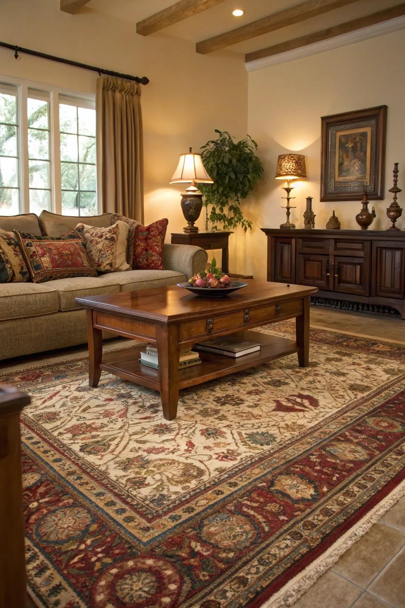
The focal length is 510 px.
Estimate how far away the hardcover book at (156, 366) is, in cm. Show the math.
Endpoints: (139, 363), (200, 362)
Physical span: about 32.5 cm
Span in pixels = sqrt((200 - 139)^2 + (363 - 362)^2) = 61 px
Distance = focal length * physical span / span in pixels = 510 * 32.5 / 61 = 271.7 cm
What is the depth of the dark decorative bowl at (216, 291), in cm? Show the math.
Endpoints: (177, 286), (247, 285)
Physical span: about 38.0 cm
Span in pixels = sqrt((247 - 177)^2 + (286 - 285)^2) = 70 px
Distance = focal length * physical span / span in pixels = 510 * 38.0 / 70 = 276.9 cm
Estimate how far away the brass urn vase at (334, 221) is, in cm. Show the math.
Endpoints: (333, 210), (333, 229)
Physical span: about 21.2 cm
Span in pixels = 229 - 210 = 19 px
Distance = focal length * physical span / span in pixels = 510 * 21.2 / 19 = 569.1 cm
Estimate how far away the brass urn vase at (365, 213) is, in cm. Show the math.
Endpoints: (366, 193), (357, 223)
Physical span: about 31.8 cm
Span in pixels = sqrt((366 - 357)^2 + (223 - 193)^2) = 31 px
Distance = focal length * physical span / span in pixels = 510 * 31.8 / 31 = 523.2 cm
